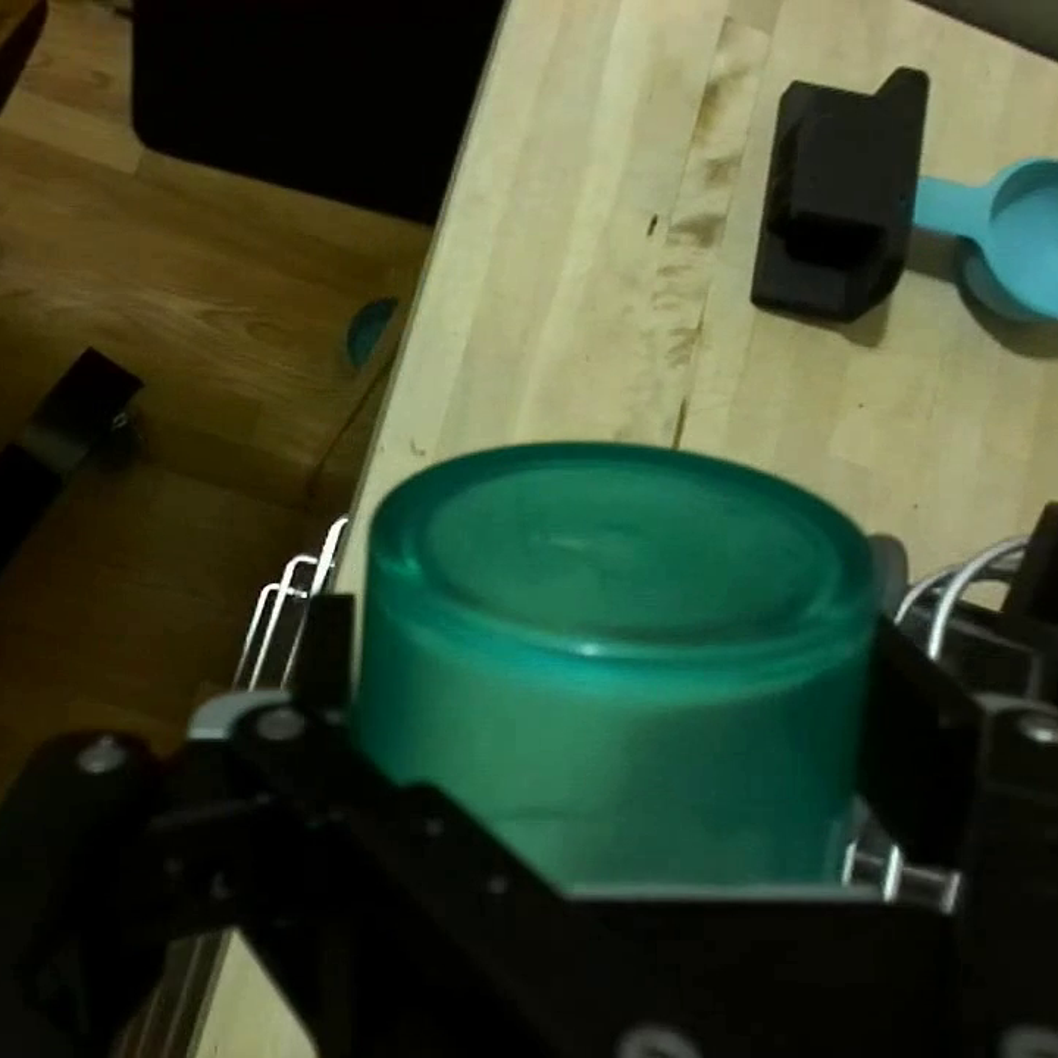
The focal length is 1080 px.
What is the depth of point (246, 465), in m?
1.341
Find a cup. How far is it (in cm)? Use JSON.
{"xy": [609, 764], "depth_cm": 13.2}
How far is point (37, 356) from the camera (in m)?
1.306
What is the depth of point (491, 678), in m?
0.132
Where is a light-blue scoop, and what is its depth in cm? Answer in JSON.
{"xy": [1051, 243], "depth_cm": 47.4}
